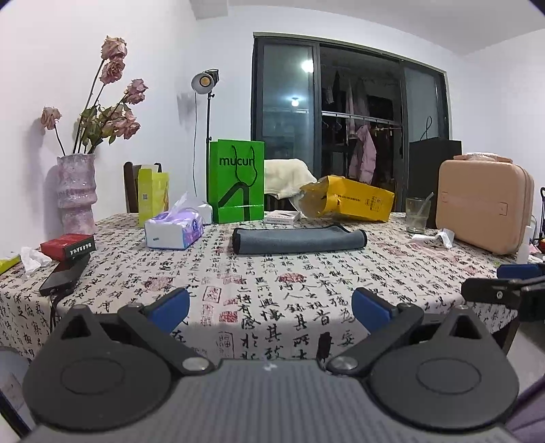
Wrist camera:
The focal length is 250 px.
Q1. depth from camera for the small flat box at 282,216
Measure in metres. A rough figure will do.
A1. 0.83

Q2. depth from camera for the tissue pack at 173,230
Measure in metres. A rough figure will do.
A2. 0.52

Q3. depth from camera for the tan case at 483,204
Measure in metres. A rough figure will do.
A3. 0.49

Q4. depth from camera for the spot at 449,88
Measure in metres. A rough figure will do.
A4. 2.22

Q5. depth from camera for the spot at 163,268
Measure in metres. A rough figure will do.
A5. 0.43

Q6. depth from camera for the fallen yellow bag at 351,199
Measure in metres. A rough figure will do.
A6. 0.79

